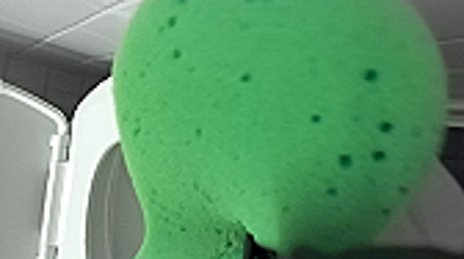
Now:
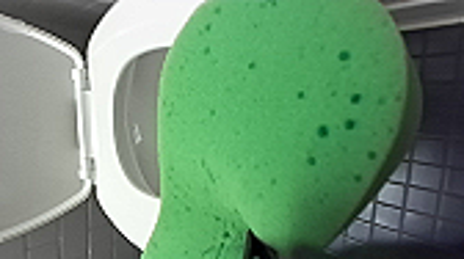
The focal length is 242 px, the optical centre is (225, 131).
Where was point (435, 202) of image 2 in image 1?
out of view
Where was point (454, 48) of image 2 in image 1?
out of view
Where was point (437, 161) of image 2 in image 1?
out of view
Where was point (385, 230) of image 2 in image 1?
out of view
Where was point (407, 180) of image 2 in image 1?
out of view
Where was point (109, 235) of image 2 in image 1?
out of view
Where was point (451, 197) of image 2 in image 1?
out of view
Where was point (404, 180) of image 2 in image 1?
out of view
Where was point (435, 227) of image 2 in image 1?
out of view
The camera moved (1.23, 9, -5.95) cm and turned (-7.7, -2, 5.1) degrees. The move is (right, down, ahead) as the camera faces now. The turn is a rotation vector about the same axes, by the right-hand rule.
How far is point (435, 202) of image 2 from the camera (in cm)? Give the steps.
In image 1: out of view, so can't triangulate
Depth ≈ 46.6 cm
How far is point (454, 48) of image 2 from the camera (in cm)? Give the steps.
In image 1: out of view, so can't triangulate
Depth ≈ 44.0 cm
